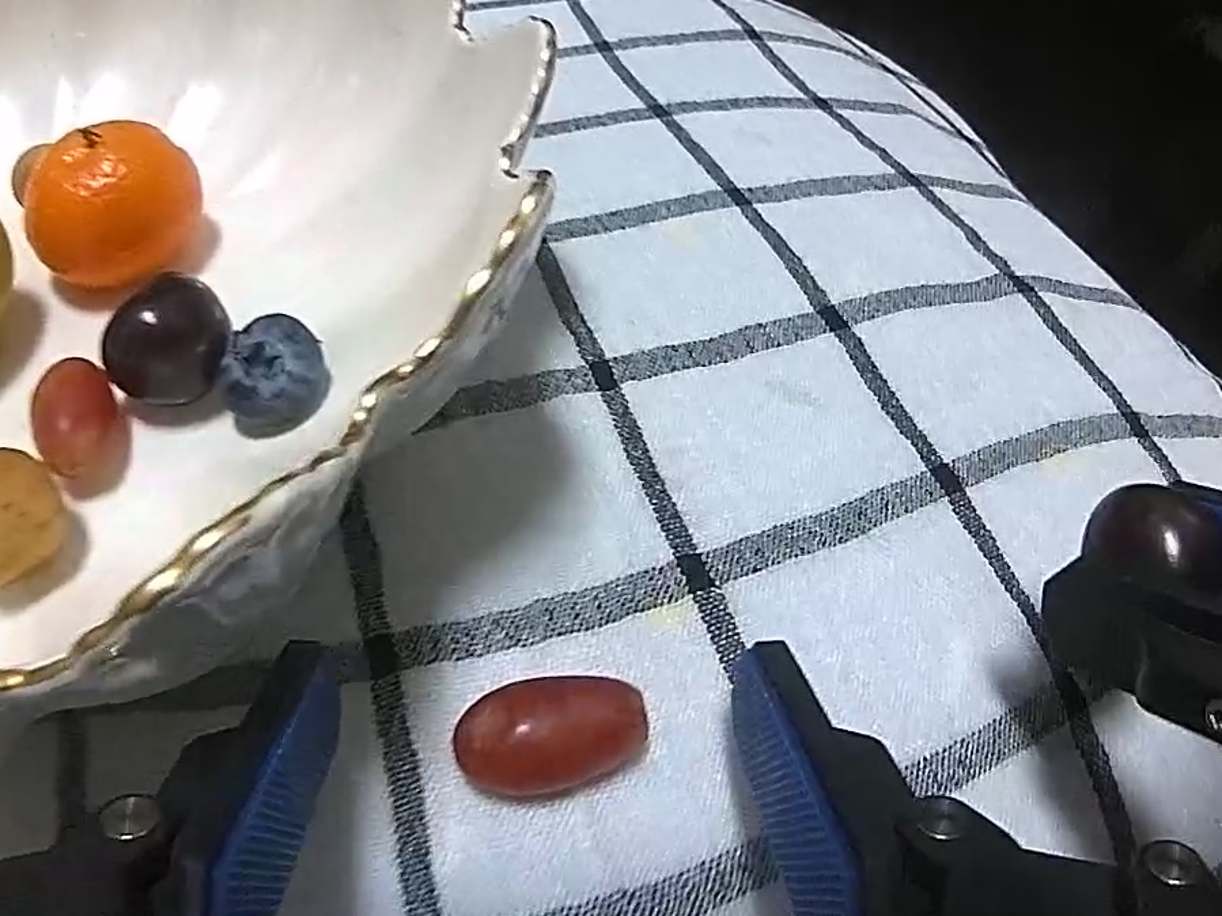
**Scrolling through this picture from its upper end, which of the oblong reddish-brown fruit at (540,737) or the dark plum-coloured fruit at (162,349) do you come across first?**
the dark plum-coloured fruit

**Suppose the dark plum-coloured fruit at (162,349) stays put and the oblong reddish-brown fruit at (540,737) is blown away from it. Would the oblong reddish-brown fruit at (540,737) drift to the right in the photo?**
yes

**If the image were flipped left-to-right, on which side of the dark plum-coloured fruit at (162,349) would the oblong reddish-brown fruit at (540,737) be, left or right?**
left

